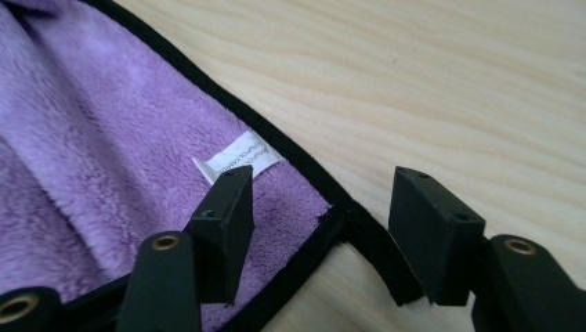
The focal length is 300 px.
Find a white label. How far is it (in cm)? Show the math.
Location: (249, 151)
Opposite edges: (205, 176), (268, 145)
Apparent size = √((268 - 205)² + (176 - 145)²) = 70 px
Actual size ≈ 2.7 cm
Distance = focal length × actual size / apparent size = 300 × 2.7 / 70 = 11.6 cm
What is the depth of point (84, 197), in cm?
10.4
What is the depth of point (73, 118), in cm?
13.5
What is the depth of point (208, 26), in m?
0.180
